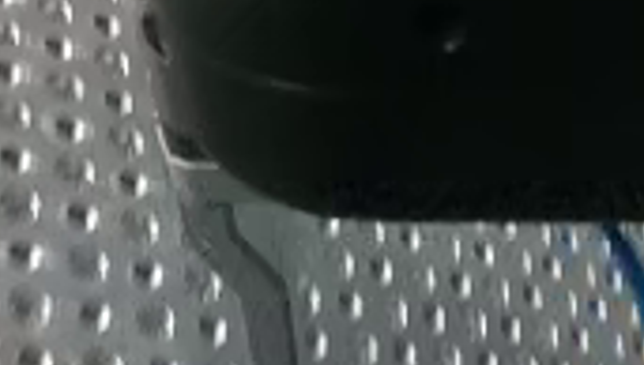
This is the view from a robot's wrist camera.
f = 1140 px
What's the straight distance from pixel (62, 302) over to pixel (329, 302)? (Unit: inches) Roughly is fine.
3in
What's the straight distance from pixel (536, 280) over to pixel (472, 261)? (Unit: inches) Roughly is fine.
1in
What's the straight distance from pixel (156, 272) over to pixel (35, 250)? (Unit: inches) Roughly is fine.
1in
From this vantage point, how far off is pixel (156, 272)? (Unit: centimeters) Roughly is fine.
27cm
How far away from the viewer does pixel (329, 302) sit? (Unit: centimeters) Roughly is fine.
30cm
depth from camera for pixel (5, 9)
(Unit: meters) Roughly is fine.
0.31m
